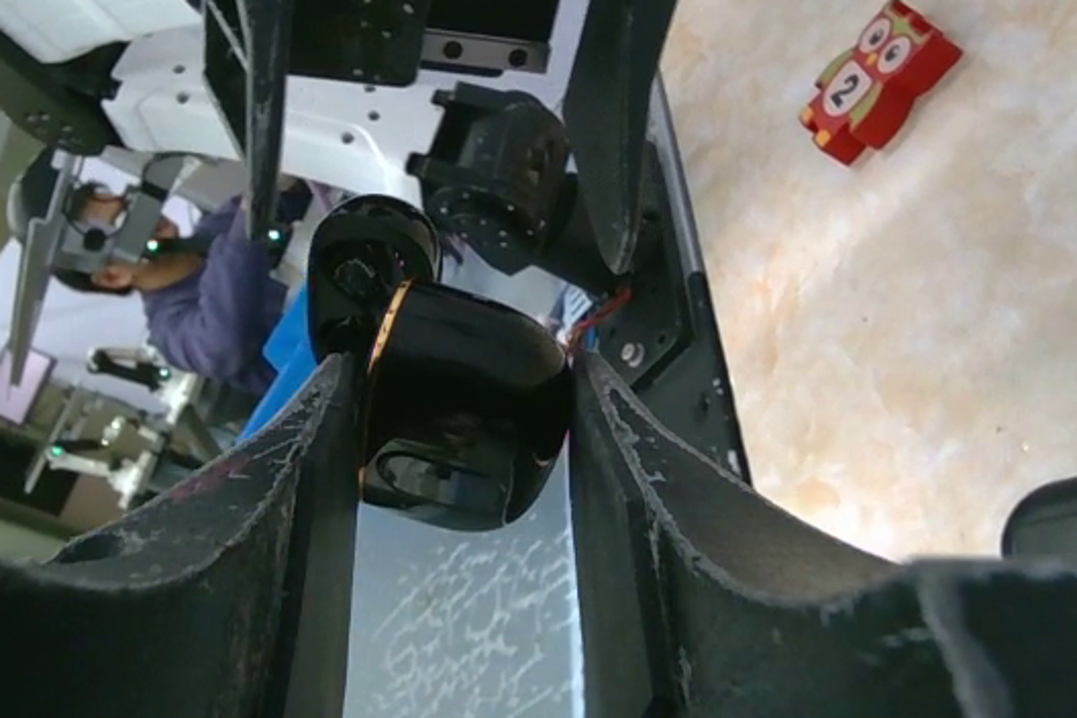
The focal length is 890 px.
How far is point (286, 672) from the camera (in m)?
0.08
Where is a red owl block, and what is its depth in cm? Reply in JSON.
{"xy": [888, 70], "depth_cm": 38.9}
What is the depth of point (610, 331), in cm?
53.8
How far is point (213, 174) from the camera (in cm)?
90.2
